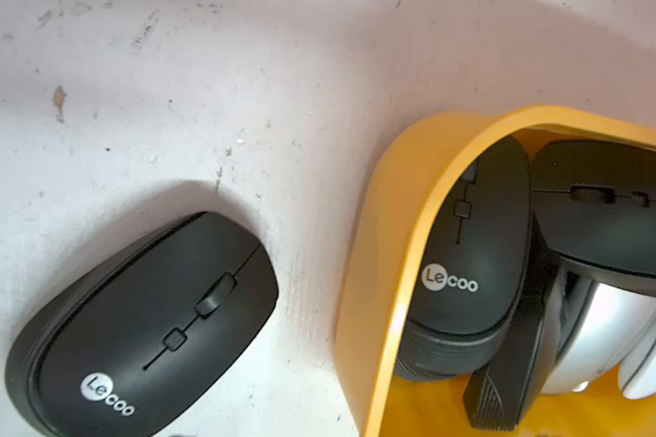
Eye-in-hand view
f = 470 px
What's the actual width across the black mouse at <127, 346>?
0.059m or so.
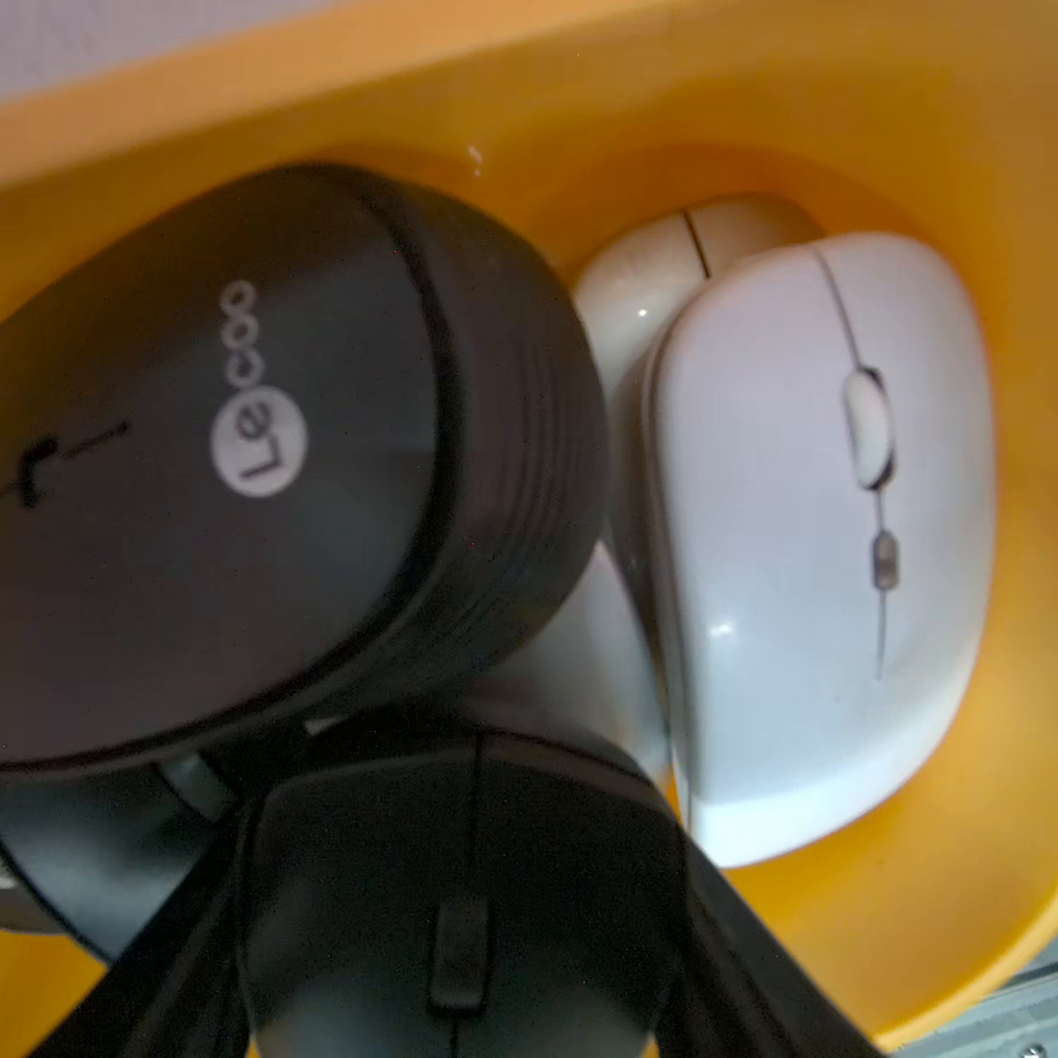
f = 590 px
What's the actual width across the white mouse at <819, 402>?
0.060m or so.
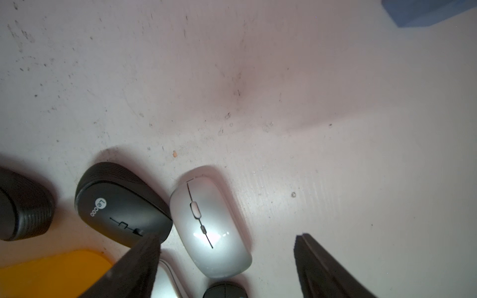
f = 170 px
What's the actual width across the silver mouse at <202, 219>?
0.056m or so.
